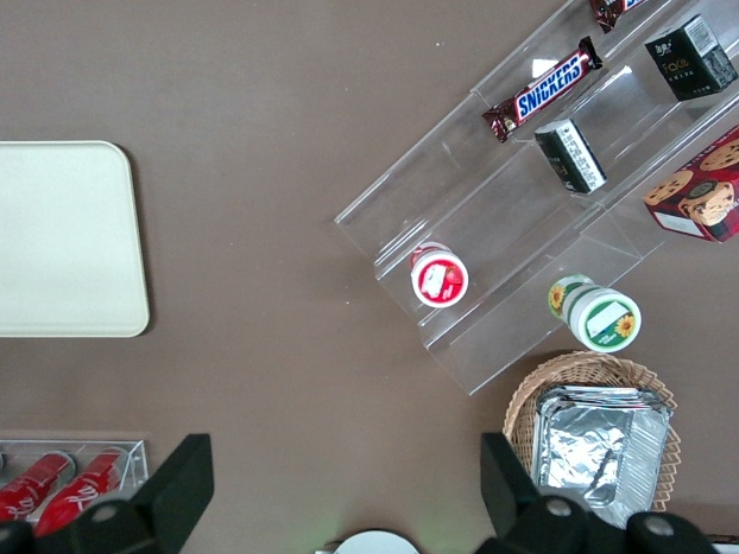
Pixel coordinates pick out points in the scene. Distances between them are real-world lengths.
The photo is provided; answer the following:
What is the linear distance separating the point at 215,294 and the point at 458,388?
347mm

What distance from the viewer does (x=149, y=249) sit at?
1.999 ft

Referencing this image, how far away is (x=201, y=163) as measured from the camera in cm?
57.9

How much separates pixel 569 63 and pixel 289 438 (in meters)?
0.578

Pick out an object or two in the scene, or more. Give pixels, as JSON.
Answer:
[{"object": "tray", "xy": [63, 244]}]

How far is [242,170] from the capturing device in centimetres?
57.9

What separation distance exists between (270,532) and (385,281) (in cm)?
43.1

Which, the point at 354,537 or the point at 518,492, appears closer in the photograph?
the point at 518,492

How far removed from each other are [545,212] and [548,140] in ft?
0.537

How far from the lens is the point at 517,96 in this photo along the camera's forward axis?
1.558 ft

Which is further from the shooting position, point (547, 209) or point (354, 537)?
point (354, 537)

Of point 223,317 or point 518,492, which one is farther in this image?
point 223,317

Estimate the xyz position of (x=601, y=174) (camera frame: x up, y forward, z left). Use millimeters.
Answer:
(93, 427, -212)

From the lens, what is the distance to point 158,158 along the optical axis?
58.0cm

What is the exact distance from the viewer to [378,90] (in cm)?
55.0

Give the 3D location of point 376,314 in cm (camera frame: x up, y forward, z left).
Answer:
(-5.0, 62.1, -0.9)

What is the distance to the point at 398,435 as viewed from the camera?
0.664 m

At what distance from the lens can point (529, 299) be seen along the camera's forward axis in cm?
57.3
